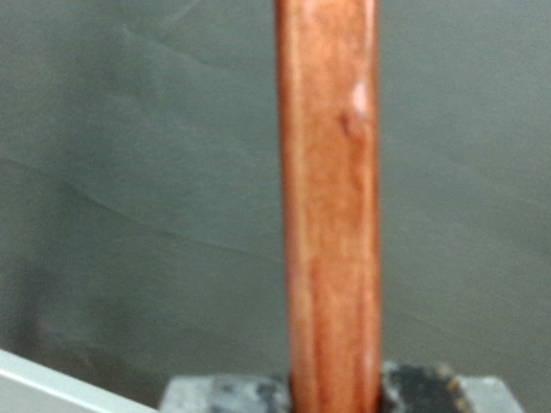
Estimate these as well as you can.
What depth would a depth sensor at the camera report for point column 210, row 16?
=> Approx. 35 centimetres.
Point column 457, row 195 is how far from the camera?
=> Approx. 38 centimetres.
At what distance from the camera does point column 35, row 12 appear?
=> Approx. 37 centimetres.
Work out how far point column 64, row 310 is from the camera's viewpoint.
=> Approx. 46 centimetres.
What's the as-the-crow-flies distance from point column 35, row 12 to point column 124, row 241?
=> Approx. 18 centimetres.
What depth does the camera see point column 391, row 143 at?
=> Approx. 37 centimetres.
